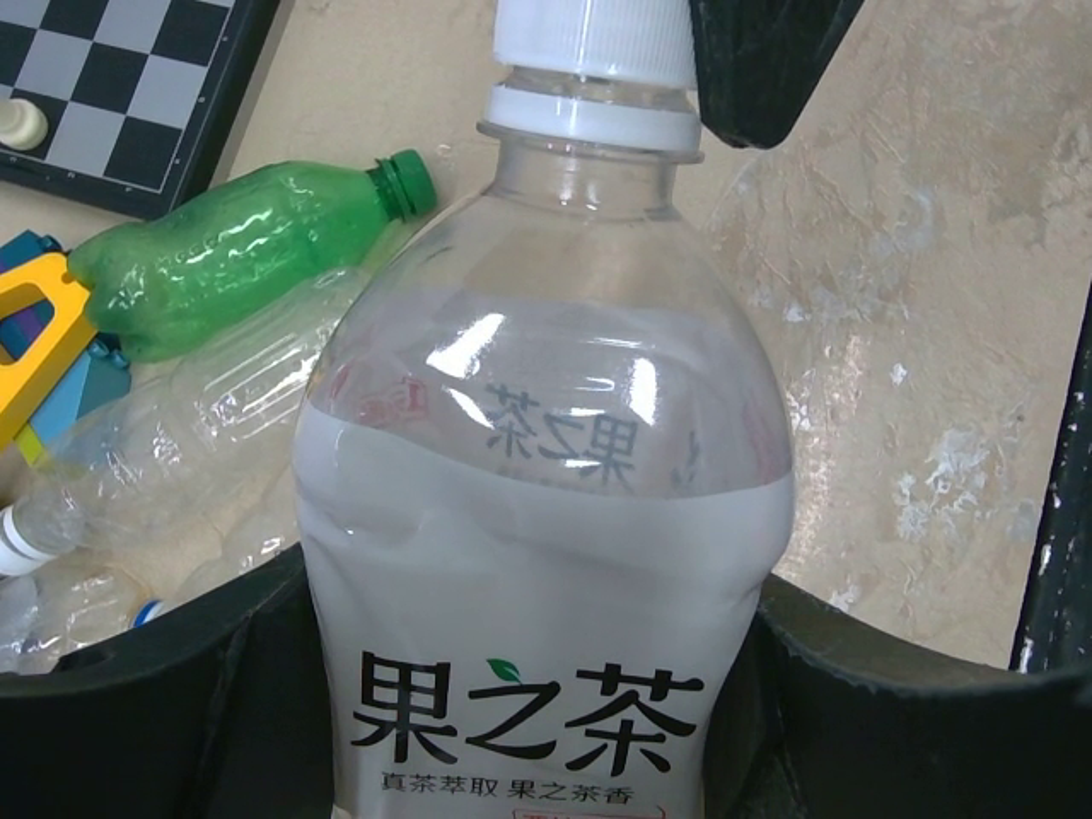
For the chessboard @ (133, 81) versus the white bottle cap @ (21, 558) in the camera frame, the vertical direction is up.
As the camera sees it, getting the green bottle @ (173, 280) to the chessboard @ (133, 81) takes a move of 2.2 inches to the left, 4.6 inches up and 2.4 inches forward.
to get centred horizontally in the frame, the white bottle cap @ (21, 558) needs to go right.
